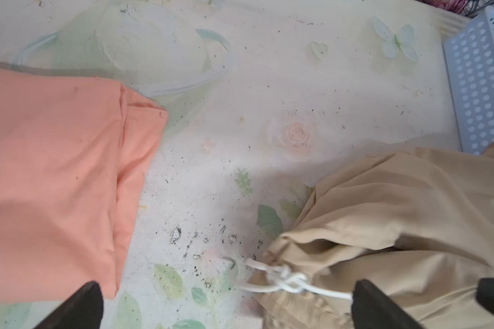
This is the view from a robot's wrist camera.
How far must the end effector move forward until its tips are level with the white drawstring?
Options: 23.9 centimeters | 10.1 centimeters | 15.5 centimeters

10.1 centimeters

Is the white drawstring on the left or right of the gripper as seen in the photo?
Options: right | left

right

